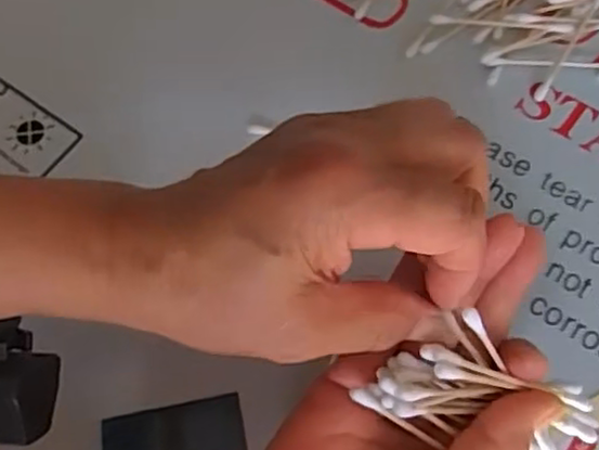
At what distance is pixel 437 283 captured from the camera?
237 mm

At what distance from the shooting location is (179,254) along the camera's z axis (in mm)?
218

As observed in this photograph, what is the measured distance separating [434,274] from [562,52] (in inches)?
7.47

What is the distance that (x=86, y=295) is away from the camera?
0.752 ft

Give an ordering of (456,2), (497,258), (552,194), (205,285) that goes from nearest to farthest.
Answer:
(205,285), (497,258), (552,194), (456,2)

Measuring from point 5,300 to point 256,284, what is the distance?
82 millimetres

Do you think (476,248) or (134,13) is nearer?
(476,248)

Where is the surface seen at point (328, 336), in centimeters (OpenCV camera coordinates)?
(0.9, 3.4, 22.0)

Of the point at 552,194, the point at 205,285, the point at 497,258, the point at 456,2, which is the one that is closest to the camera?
the point at 205,285

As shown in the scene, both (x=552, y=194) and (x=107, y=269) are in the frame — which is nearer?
(x=107, y=269)

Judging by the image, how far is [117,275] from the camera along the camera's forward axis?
22.4 centimetres

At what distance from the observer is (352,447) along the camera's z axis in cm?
25.1

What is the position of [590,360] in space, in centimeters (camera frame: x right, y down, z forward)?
(12.7, 5.9, 31.2)

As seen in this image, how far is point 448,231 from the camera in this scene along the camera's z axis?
0.696ft

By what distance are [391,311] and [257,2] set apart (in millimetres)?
232

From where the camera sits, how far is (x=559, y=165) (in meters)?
0.348

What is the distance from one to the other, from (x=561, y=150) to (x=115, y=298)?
23.0 centimetres

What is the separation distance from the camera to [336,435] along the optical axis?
250mm

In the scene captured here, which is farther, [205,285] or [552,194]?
[552,194]

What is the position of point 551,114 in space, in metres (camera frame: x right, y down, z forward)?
(0.126, -0.055, 0.358)

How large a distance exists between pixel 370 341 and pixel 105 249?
3.40 inches

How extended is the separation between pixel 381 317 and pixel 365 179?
0.166 ft

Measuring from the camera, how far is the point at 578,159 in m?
0.348
